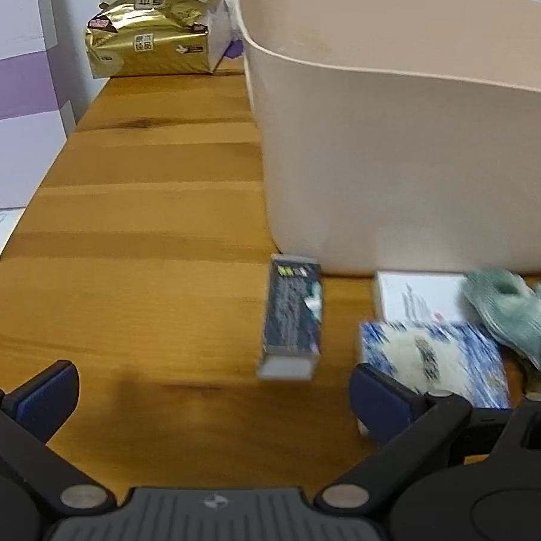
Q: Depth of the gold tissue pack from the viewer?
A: 0.409 m
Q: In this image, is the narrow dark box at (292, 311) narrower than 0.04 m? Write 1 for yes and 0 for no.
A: 1
